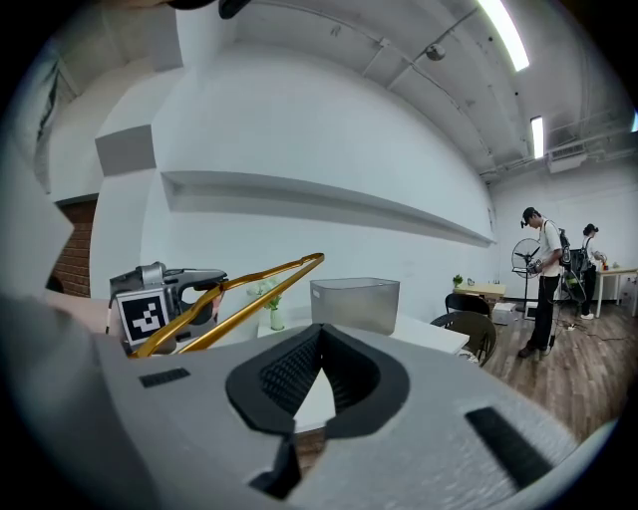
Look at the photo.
1. Locate any container and estimate the distance from the camera (mm).
(356, 303), 510 mm
2. is pixel (188, 265) further away than 1000 mm from cam
Write 1 for yes and 0 for no.
0
